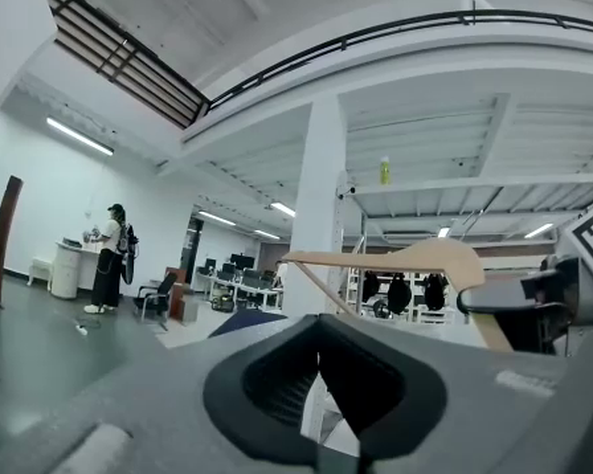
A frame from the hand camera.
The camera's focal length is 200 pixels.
the spot at pixel x=268, y=150 depth (from camera): 8.6 feet.
the spot at pixel x=351, y=156 z distance from camera: 8.1 feet.
camera proximity the spot at pixel x=195, y=123 vs the spot at pixel x=245, y=133: The spot at pixel x=245, y=133.
the spot at pixel x=405, y=170 camera depth: 8.3 feet.
the spot at pixel x=350, y=36 distance from lens: 5.3 feet.
viewer distance to the spot at pixel x=420, y=119: 5.2 feet.
